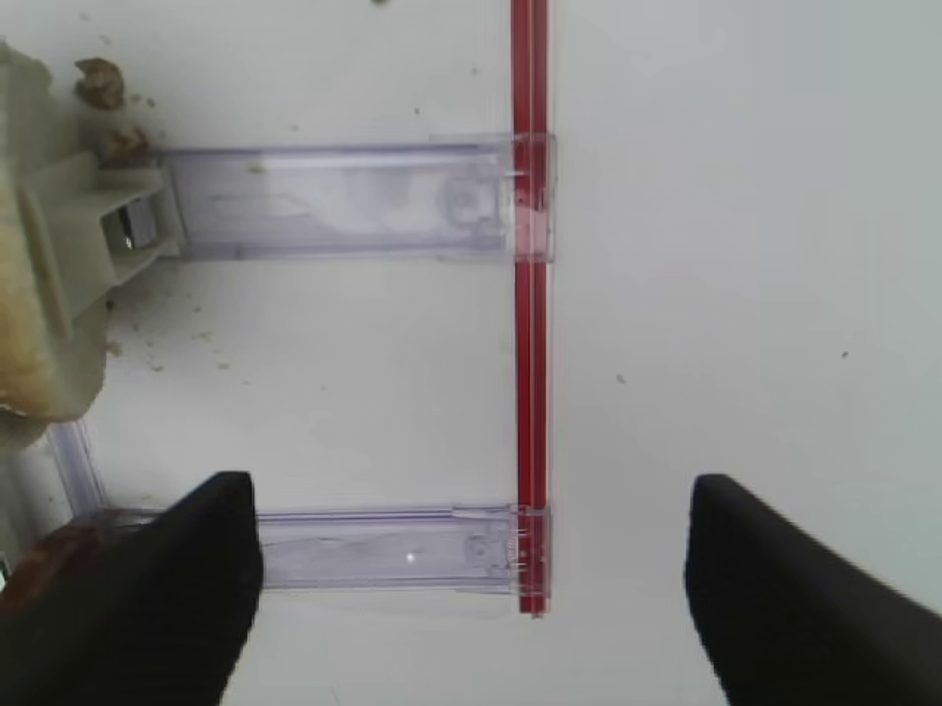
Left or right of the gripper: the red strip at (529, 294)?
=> right
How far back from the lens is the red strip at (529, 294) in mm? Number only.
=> 233
